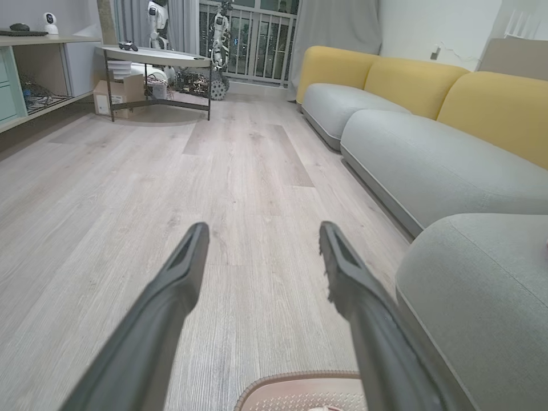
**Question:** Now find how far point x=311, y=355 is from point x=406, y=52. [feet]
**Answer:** 9.9 feet

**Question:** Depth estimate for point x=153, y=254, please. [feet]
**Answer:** 2.9 feet

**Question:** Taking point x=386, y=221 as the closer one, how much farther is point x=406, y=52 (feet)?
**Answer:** 4.7 feet

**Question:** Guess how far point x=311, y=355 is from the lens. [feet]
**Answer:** 2.2 feet

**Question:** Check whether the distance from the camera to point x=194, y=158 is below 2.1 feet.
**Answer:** no

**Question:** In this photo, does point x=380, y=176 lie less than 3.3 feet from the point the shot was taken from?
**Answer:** no

